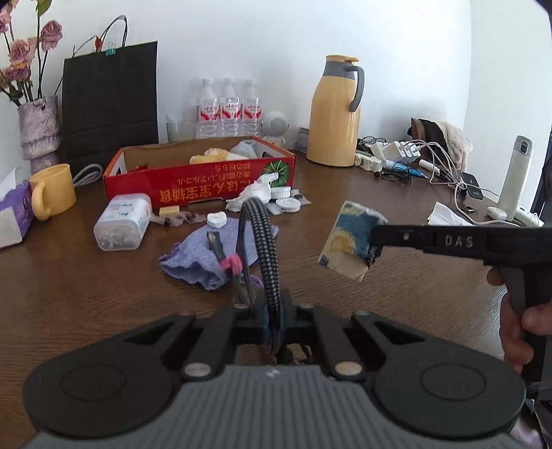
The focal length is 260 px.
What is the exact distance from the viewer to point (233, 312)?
0.309 ft

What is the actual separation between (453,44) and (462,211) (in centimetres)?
118.5

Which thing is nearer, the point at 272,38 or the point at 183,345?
the point at 183,345

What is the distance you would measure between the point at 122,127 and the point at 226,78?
0.316 m

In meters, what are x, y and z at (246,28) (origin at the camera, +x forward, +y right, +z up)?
(0.587, -0.082, 0.597)

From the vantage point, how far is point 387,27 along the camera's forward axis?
0.727 metres

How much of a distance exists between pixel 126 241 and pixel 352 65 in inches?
24.98

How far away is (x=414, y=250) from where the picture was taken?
33.4cm

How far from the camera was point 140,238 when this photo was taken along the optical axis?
0.967 ft

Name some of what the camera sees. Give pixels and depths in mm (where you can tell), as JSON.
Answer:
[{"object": "tabletop", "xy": [396, 193], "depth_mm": 537}, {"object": "crumpled white tissue", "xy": [256, 193]}, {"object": "clear plastic tub", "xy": [121, 222]}, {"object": "purple cloth", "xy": [203, 257], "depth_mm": 276}, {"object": "red cardboard box", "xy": [206, 182], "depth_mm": 402}, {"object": "yellow mug", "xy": [53, 195]}]

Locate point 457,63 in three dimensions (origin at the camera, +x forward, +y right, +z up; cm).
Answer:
(94.9, 104.4, 95.8)

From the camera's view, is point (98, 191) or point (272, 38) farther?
point (272, 38)

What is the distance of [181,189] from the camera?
0.389 m

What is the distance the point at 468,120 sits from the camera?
1150 millimetres

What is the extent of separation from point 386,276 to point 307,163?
0.464 metres

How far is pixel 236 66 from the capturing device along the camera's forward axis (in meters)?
0.640

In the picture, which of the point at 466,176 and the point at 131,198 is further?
the point at 466,176

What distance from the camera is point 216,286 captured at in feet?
0.809
